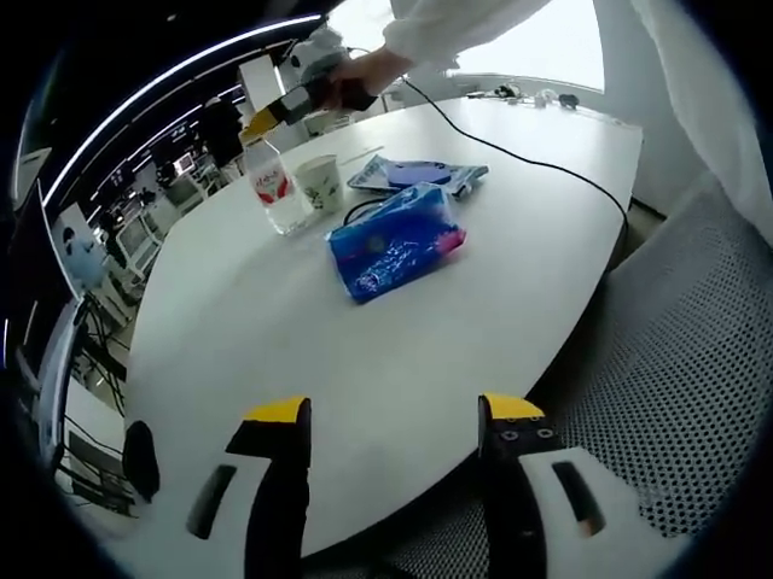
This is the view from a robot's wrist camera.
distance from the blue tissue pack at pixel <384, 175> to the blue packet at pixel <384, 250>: 23.2 centimeters
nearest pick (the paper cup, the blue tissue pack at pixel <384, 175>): the paper cup
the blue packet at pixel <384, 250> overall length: 12.9 centimeters
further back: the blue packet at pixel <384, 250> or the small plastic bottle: the small plastic bottle
